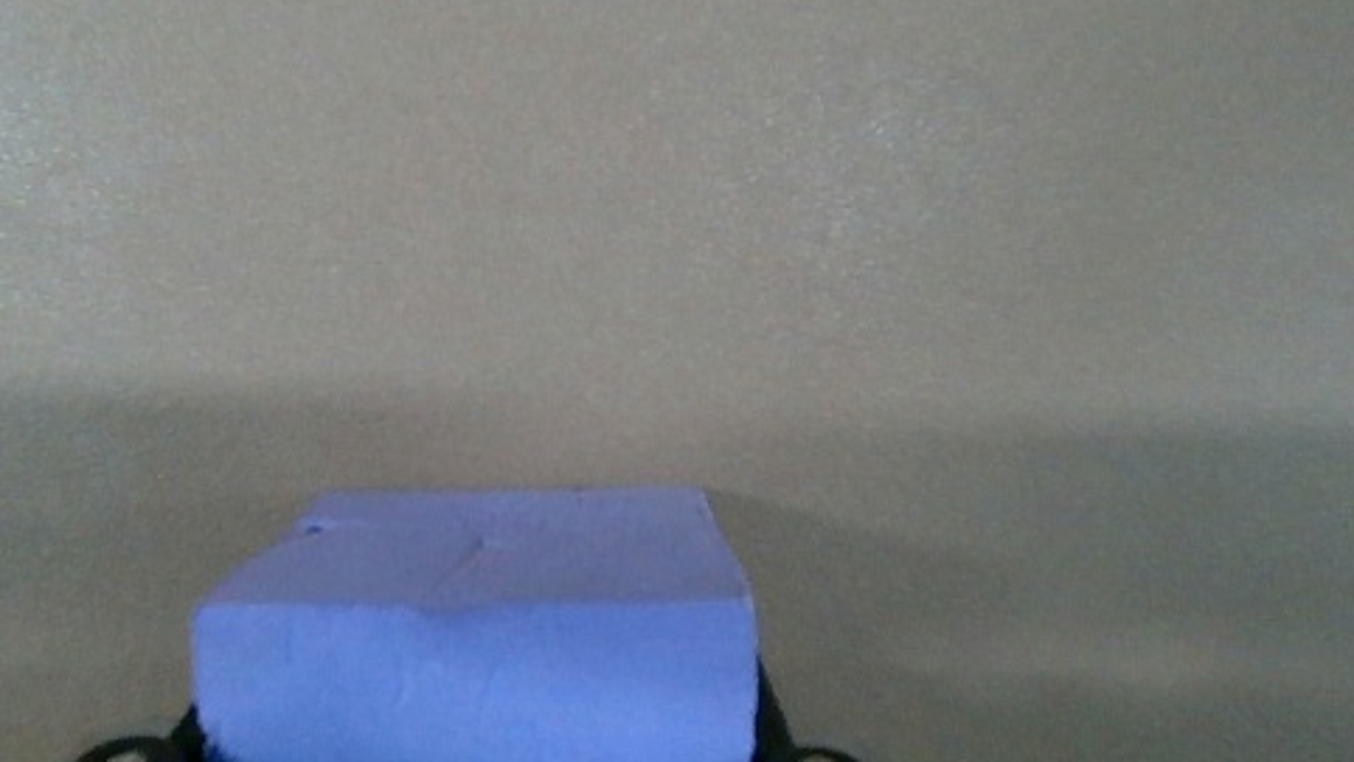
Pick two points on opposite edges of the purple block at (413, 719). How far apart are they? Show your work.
Physical size ≈ 5.8 cm
Edge pixels: (200, 719), (754, 719)
Apparent size = 754 - 200 = 554 px
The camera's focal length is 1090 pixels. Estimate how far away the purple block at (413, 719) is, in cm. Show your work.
Distance = focal length × physical size / apparent size = 1090 × 5.8 / 554 = 11.4 cm
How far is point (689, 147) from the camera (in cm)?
17.3
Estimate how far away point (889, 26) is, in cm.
17.4
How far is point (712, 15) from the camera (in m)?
0.173
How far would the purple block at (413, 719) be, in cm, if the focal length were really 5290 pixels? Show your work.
Distance = focal length × physical size / apparent size = 5290 × 5.8 / 554 = 55.4 cm
